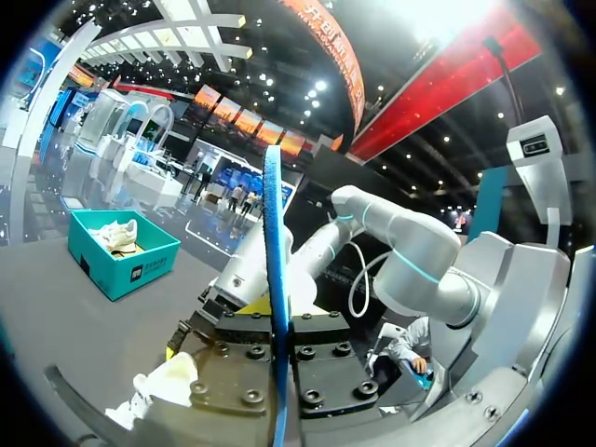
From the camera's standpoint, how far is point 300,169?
5978 millimetres

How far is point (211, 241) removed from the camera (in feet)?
12.68

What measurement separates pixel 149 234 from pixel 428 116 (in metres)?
3.97

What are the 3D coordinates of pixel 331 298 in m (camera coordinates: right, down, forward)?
(0.519, 0.987, 2.416)

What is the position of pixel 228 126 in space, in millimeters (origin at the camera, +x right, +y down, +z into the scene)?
(-2054, -3173, 5686)

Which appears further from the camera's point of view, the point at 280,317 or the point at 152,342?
the point at 152,342

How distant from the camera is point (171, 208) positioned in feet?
12.84

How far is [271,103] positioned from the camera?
5.53 m

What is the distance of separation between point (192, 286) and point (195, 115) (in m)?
6.66

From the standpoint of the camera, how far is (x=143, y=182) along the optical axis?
353.3 centimetres

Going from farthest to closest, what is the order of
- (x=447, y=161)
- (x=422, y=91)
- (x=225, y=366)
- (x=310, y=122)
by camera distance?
(x=310, y=122) → (x=447, y=161) → (x=422, y=91) → (x=225, y=366)

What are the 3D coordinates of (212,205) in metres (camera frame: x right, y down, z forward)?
(-2.203, -0.496, 5.226)

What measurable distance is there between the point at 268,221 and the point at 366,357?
5.854 ft

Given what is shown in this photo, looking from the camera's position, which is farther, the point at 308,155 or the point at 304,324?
the point at 308,155

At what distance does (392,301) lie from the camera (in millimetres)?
304

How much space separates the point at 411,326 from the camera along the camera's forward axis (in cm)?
106.2

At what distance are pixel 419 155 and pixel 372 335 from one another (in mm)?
4833

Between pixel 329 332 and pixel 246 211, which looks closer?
pixel 329 332

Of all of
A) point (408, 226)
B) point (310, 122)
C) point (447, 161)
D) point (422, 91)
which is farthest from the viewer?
point (310, 122)

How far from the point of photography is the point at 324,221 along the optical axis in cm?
246.2

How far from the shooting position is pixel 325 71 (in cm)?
346.6

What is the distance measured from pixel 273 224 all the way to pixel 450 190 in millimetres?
7075

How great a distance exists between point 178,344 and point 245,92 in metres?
6.90
